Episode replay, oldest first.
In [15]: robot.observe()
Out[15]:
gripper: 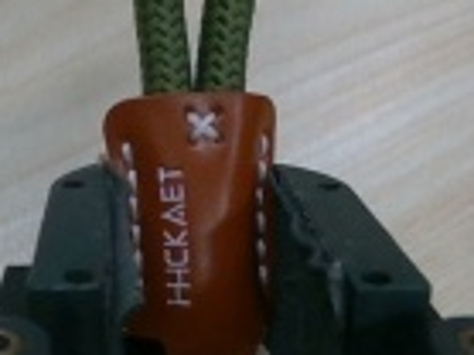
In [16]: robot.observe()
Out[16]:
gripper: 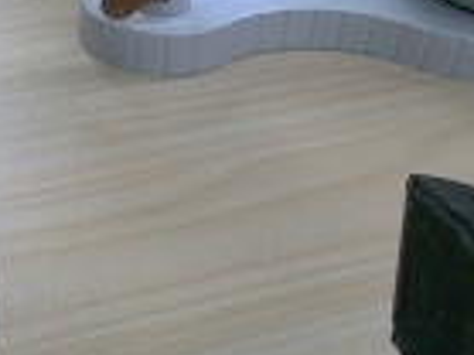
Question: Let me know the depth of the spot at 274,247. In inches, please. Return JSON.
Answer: {"estimate_in": 7.4}

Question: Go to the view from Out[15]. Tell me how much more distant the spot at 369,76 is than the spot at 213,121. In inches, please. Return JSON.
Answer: {"estimate_in": 2.8}

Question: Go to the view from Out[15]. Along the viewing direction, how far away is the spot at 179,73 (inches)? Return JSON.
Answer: {"estimate_in": 3.7}

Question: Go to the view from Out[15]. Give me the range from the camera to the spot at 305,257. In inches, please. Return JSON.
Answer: {"estimate_in": 3.2}

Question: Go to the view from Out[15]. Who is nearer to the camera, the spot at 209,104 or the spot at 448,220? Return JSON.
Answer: {"estimate": "spot at 209,104"}

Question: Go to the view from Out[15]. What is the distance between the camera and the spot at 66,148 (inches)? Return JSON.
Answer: {"estimate_in": 5.5}

